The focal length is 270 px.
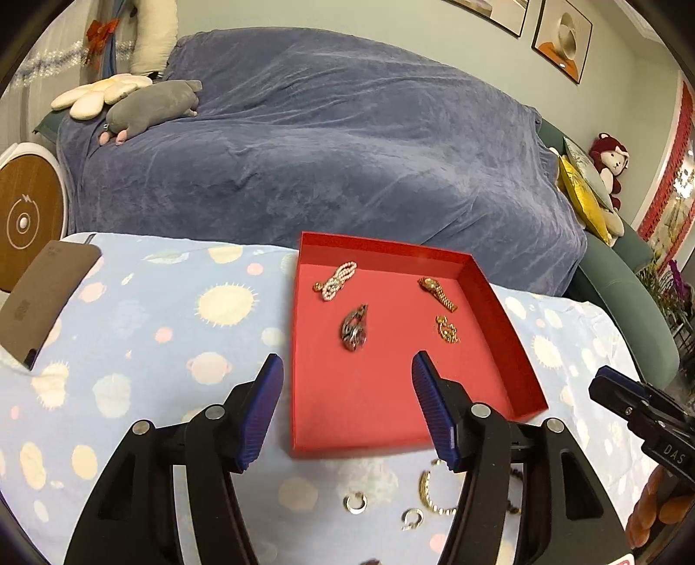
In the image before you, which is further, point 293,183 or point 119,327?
point 293,183

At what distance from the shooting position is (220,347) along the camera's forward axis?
234 millimetres

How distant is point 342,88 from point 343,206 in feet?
1.933

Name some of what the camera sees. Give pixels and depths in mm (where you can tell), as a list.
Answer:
- blue-covered sofa [325, 151]: 693 mm
- silver ring [355, 502]
- pearl bracelet [337, 280]
- gold chain [448, 330]
- gold watch [438, 294]: 344 mm
- red tray [391, 377]: 253 mm

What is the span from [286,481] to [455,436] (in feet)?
0.529

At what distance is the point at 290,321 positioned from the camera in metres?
0.276

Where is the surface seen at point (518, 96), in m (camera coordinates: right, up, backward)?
(1.032, 1.191, -1.060)

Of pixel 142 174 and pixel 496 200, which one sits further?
pixel 496 200

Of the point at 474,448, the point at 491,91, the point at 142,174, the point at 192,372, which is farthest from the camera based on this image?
the point at 491,91

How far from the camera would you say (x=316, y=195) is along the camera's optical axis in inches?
27.82

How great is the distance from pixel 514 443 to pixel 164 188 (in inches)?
35.57

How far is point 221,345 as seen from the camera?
23.5 centimetres

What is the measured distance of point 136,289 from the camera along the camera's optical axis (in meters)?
0.246

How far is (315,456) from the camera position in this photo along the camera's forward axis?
6.72 inches

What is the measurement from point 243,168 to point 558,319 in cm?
83.0

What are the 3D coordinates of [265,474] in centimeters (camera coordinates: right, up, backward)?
(-6.4, -13.9, -16.4)

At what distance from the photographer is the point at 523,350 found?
0.243 m

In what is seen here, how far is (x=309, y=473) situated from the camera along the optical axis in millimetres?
174
